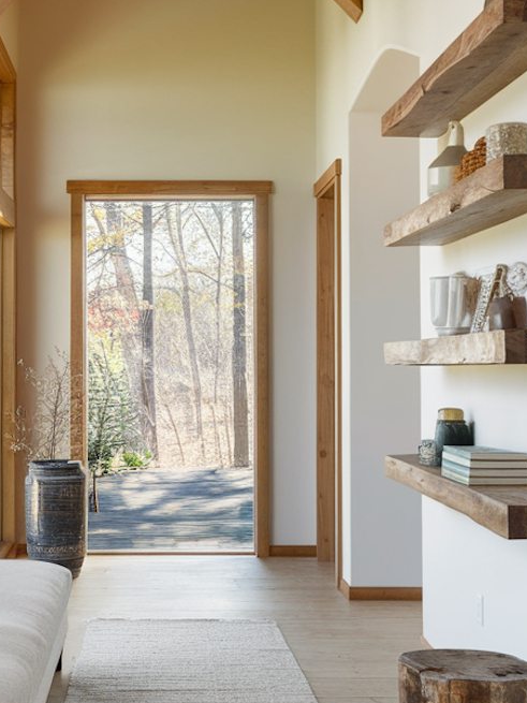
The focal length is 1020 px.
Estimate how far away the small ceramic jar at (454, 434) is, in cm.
349.0
